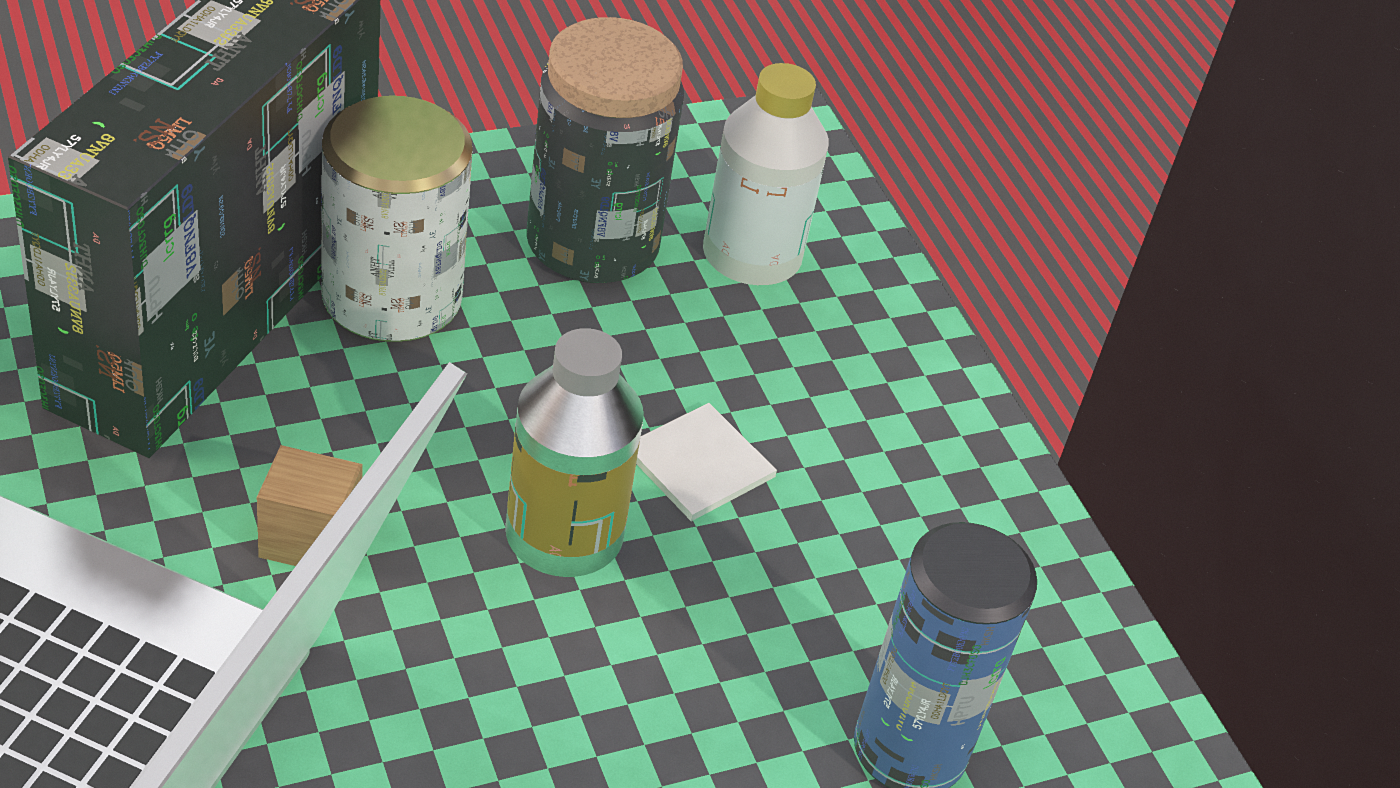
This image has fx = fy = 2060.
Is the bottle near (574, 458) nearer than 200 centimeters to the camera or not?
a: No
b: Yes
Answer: b
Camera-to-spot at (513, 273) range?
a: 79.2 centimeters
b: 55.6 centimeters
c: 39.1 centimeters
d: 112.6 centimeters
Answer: d
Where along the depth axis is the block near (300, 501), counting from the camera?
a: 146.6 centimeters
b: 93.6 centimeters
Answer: b
